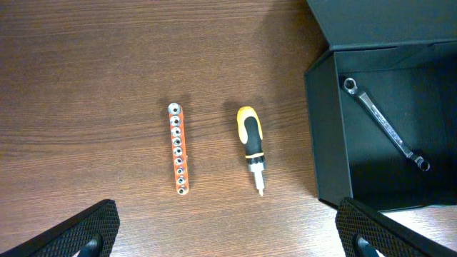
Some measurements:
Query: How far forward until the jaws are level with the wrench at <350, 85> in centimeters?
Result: 25.6 centimetres
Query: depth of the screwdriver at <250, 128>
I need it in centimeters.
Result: 29.4 centimetres
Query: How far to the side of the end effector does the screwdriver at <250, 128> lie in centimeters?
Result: right 2.7 centimetres
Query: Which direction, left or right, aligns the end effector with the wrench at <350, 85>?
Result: right
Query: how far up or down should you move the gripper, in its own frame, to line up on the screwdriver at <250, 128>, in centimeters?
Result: down 5.7 centimetres
